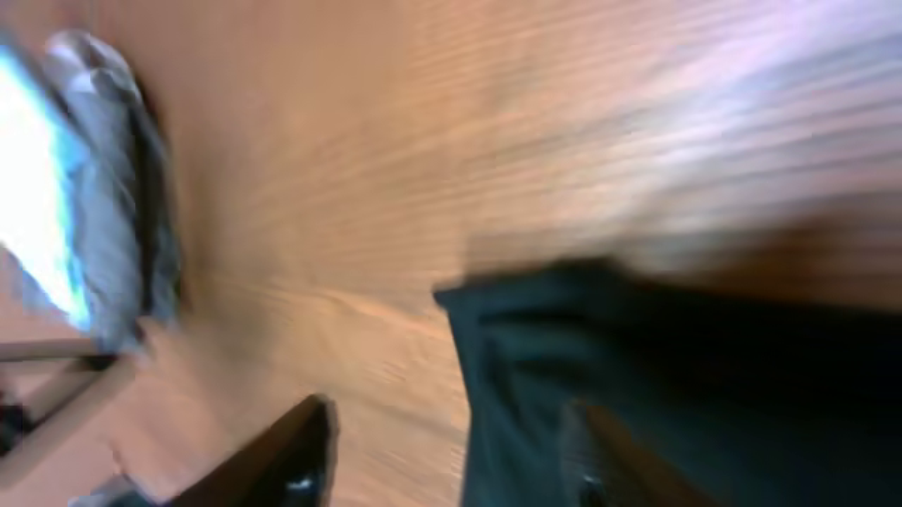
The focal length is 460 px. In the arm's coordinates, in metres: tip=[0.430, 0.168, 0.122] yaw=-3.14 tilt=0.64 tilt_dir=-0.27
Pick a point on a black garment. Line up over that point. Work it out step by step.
Black garment: at (750, 385)
Where the gripper would land: (625, 266)
Error right in the picture ≈ 0.053 m
Error up in the picture ≈ -0.031 m
Picture right, in the arm's axes = (cos(yaw), sin(yaw)) = (cos(-3.14), sin(-3.14)) = (-1.000, -0.002)
Picture up, in the arm's axes = (-sin(yaw), cos(yaw)) = (0.002, -1.000)
Move = error right × picture right + error up × picture up = 0.053 × (-1.000, -0.002) + (-0.031) × (0.002, -1.000) = (-0.053, 0.031) m
New position = tip + move = (0.430, 0.168) + (-0.053, 0.031) = (0.377, 0.199) m
Distance to move = √((-0.053)² + 0.031²) = 0.061 m
Lined up before the move (within 0.02 m)? 0.061 ≥ 0.02, so no
